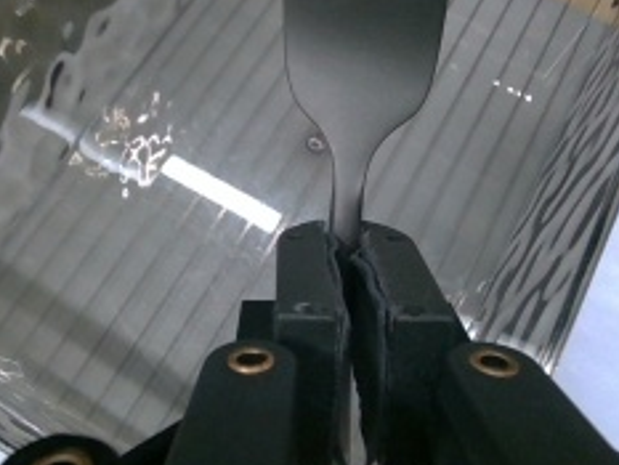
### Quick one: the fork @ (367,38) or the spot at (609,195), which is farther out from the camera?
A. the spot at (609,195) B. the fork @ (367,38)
A.

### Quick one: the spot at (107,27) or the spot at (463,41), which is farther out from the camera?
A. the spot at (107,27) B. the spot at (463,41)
B.

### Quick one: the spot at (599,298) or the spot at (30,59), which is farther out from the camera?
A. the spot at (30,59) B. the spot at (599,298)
B.

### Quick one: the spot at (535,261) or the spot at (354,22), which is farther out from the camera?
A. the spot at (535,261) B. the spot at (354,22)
A.

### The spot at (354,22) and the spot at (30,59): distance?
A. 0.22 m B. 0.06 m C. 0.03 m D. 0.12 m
D.

